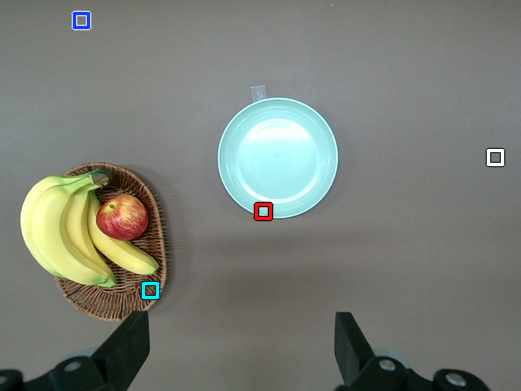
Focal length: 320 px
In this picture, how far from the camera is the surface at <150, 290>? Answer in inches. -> Approximately 21.9 inches.
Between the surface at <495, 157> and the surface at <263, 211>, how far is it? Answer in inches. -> Approximately 15.9 inches.
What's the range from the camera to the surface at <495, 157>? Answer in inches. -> Approximately 20.8 inches.
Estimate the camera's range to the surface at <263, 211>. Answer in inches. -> Approximately 21.1 inches.
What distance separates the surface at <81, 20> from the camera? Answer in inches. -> Approximately 21.1 inches.
